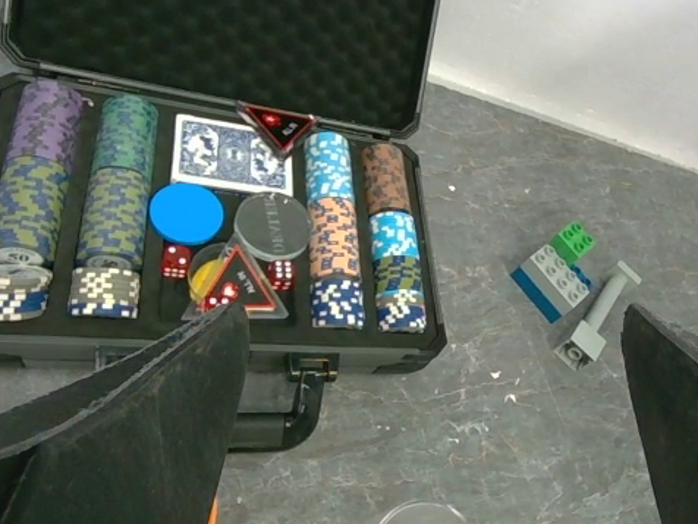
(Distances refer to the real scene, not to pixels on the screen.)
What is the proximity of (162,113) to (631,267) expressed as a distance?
1.676 feet

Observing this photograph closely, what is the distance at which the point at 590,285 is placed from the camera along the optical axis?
621mm

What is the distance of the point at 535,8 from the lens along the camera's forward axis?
0.666 m

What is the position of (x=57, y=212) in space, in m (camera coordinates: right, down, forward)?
(-0.186, -0.033, 0.444)

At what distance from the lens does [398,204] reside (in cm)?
52.7

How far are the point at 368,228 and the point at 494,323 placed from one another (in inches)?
6.29

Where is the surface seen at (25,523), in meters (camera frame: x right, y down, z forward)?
(-0.034, 0.028, 0.075)

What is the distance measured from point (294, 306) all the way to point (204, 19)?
25.2 cm

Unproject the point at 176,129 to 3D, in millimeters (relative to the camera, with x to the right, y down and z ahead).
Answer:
(-129, -102, 508)

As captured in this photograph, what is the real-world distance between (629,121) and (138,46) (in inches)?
23.52

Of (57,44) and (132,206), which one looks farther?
(57,44)

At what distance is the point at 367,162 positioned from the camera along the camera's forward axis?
553 millimetres

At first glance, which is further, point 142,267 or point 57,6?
point 57,6

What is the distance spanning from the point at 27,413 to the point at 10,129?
1.420 feet

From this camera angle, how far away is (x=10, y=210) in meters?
0.428

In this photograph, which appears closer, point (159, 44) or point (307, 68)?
point (159, 44)

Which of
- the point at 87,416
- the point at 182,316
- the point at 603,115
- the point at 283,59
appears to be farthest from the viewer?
the point at 603,115

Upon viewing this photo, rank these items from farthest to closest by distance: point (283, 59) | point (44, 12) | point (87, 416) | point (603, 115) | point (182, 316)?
point (603, 115) → point (283, 59) → point (44, 12) → point (182, 316) → point (87, 416)

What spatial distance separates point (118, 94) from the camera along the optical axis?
509mm

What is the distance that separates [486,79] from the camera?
0.748 meters

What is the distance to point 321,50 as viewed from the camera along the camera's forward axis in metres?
0.566

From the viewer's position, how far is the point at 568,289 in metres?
0.585

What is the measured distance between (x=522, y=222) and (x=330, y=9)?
290 mm
